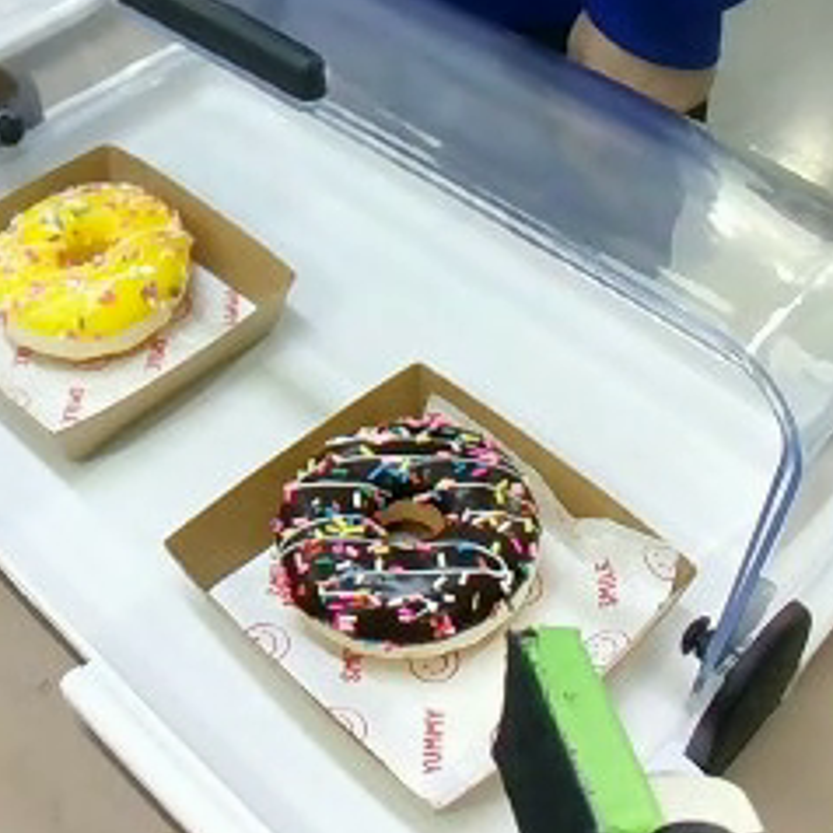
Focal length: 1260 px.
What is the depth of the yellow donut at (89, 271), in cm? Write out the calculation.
Physical size ≈ 8.7 cm
Edge pixels: (2, 317), (180, 228)
Size in the image = sqrt((180 - 2)^2 + (317 - 228)^2) = 199 px
Depth = focal length * physical size / size in the image = 1260 * 8.7 / 199 = 55.1 cm
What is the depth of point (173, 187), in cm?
58.4
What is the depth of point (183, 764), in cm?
39.0
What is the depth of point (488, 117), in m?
0.353
